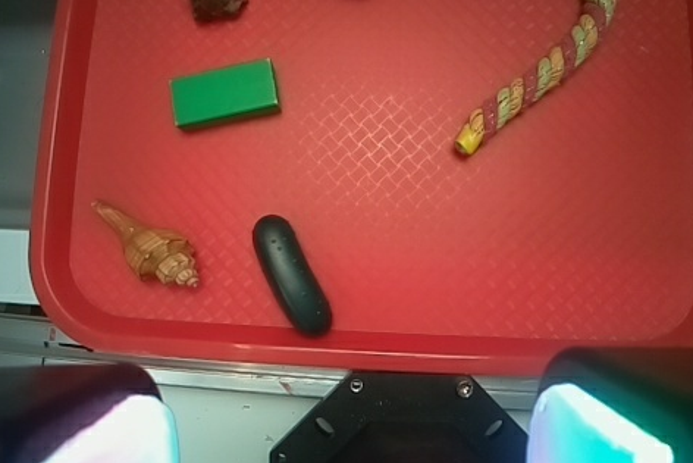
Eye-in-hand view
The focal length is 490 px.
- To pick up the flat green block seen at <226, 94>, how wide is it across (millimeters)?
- Approximately 30 mm
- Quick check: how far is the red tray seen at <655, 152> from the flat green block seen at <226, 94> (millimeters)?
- Approximately 259 mm
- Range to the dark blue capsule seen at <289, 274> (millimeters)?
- Approximately 258 mm
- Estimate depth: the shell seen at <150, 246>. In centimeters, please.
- Approximately 25.8 cm
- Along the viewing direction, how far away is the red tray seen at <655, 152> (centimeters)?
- Approximately 28.6 cm
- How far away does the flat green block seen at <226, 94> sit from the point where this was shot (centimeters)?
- Approximately 27.8 cm
